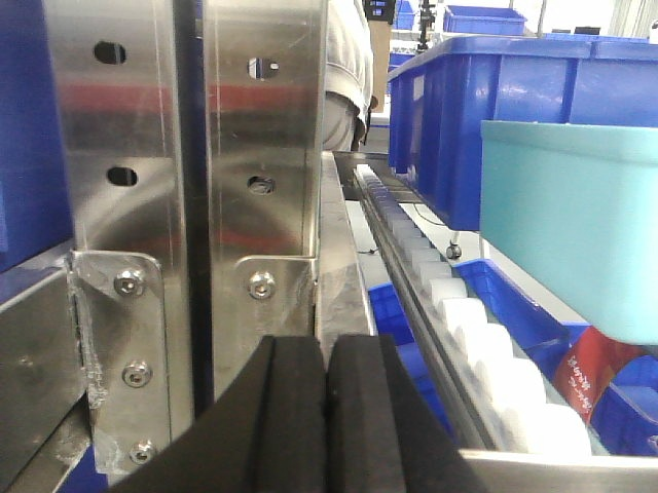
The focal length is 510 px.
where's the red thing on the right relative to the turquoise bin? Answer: The red thing is under the turquoise bin, near its lower edge.
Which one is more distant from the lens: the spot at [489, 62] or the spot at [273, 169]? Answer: the spot at [489, 62]
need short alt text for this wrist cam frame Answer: Gripper view of a roller rack with plastic bins
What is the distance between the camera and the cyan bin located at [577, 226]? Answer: approximately 295 mm
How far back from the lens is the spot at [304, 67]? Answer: approximately 213 mm
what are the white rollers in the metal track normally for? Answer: Letting bins or boxes slide along
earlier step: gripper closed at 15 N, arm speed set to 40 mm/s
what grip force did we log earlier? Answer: 15 N
